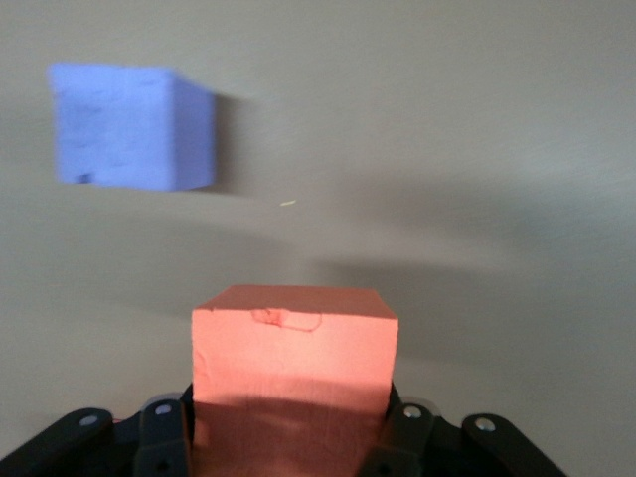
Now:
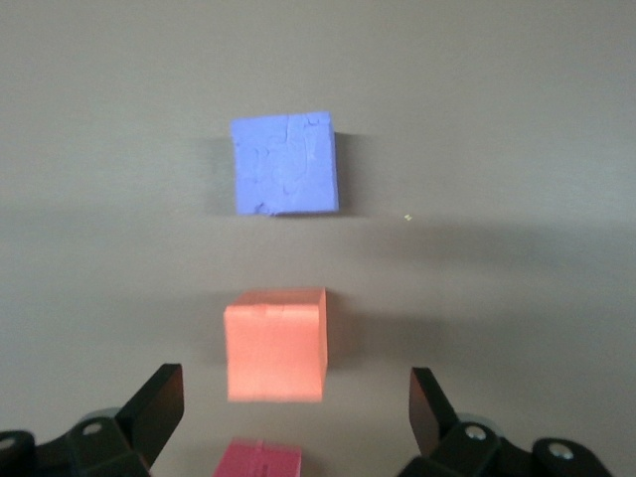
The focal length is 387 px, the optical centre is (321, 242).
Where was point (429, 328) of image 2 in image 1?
hidden
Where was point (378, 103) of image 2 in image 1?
[265, 62]
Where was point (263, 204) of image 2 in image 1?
[89, 174]
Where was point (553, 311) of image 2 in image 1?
[438, 325]
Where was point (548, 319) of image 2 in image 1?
[432, 333]
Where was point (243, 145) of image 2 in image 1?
[65, 98]
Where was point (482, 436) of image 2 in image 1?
on the gripper
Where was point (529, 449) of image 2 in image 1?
on the gripper
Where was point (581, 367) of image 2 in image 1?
[460, 385]
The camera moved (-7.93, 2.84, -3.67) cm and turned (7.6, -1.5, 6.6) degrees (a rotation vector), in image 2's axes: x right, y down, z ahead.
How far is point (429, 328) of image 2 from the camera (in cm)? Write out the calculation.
Same point in image 1: hidden, so can't triangulate
Depth by eye: about 29.5 cm
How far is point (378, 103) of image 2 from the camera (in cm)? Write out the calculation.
Same point in image 1: (265, 62)
Lens distortion: small
Corrected for the turn = (265, 62) rotated by (-7.6, 1.5, -6.6) degrees = (261, 128)
Shift in x = 261 - 378 = -117 px
Pixels from centre = 261 - 321 = -60 px
Depth = (focal length * move right - pixels from centre * move ahead) / shift = (387 * (-7.93) - (-60) * (-3.67)) / (-117) = (-3068.91 - 220.2) / (-117) = -3289.11 / (-117) = 28.1 cm
